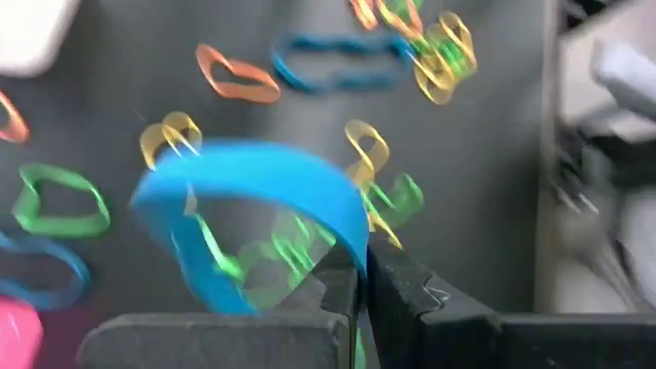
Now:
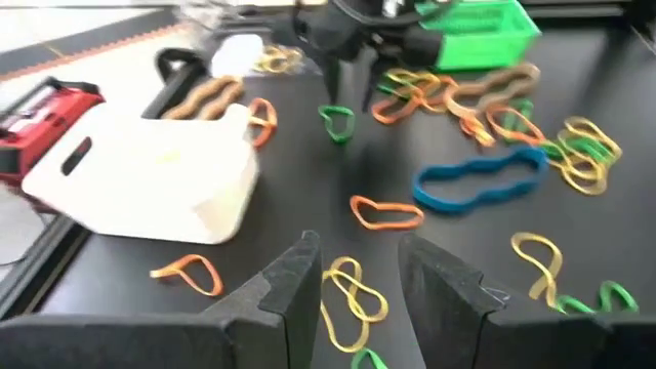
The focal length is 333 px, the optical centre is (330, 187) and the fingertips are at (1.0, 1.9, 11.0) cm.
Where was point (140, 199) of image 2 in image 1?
out of view
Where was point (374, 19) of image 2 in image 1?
out of view
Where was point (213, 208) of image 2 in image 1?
out of view
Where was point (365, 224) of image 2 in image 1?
[215, 87]
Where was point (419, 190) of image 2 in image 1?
[279, 62]
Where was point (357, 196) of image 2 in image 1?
[208, 47]
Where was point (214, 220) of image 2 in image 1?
out of view
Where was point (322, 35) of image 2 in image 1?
out of view
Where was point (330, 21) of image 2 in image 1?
out of view
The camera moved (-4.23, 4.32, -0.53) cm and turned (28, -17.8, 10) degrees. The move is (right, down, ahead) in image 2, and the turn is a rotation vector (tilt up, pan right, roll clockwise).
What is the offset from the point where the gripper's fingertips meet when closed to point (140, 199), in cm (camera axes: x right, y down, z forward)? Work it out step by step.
In image 1: out of view, so can't triangulate
Depth by eye ≈ 28.8 cm
Right of the camera ≈ -16.6 cm
Down from the camera ≈ 1.0 cm
Offset = (right, down, depth) - fingertips = (-16.6, 1.0, 28.8) - (1.0, 1.9, 11.0) = (-17.6, -0.9, 17.8) cm
Between the fingers? no
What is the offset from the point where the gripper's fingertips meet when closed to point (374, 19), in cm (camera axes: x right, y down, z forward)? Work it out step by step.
In image 1: out of view, so can't triangulate
Depth by eye ≈ 30.8 cm
Right of the camera = (x - centre x) * depth / focal length = (374 - 330) * 30.8 / 333 = 4.1 cm
Down from the camera = (y - centre y) * depth / focal length = (19 - 187) * 30.8 / 333 = -15.5 cm
Offset = (right, down, depth) - fingertips = (4.1, -15.5, 30.8) - (1.0, 1.9, 11.0) = (3.1, -17.4, 19.8) cm
Between the fingers? no
